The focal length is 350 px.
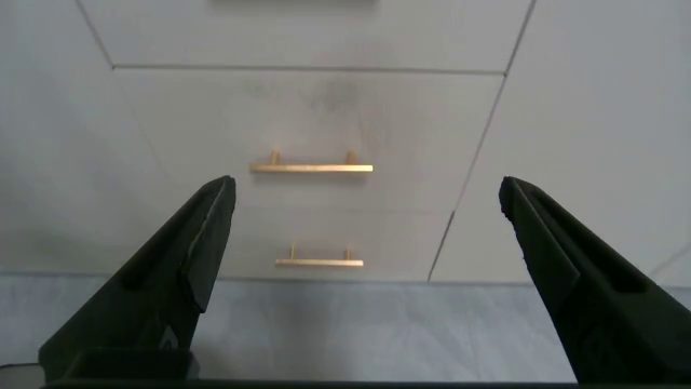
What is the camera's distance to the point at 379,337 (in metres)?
0.745

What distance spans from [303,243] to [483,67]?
1.406ft

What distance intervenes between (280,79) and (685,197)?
0.613 m

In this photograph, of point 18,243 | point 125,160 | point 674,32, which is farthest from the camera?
point 18,243

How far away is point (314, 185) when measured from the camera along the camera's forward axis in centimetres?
52.3

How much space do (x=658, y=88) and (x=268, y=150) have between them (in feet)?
1.512

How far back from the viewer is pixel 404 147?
45.3 cm

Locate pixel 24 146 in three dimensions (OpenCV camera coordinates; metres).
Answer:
(-0.434, -0.061, 0.475)

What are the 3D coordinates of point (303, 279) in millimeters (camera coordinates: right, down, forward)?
(-90, 200, 801)

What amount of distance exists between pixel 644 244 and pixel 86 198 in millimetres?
958

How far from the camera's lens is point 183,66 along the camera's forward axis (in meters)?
0.374

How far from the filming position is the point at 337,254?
669 millimetres

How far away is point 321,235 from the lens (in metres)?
0.628

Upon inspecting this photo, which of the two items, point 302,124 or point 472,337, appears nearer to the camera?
point 302,124

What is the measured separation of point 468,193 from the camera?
0.507 metres

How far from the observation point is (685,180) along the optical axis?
0.494 meters

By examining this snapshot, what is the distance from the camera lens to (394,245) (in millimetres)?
626

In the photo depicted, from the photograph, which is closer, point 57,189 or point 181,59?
point 181,59

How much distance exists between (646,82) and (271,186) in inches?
18.75

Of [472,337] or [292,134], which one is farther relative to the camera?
[472,337]

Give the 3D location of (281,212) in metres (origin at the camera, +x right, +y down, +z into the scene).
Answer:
(-0.103, 0.034, 0.585)

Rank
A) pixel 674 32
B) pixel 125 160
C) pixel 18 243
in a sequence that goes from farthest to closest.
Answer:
pixel 18 243 → pixel 125 160 → pixel 674 32

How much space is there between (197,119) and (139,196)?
0.215 metres
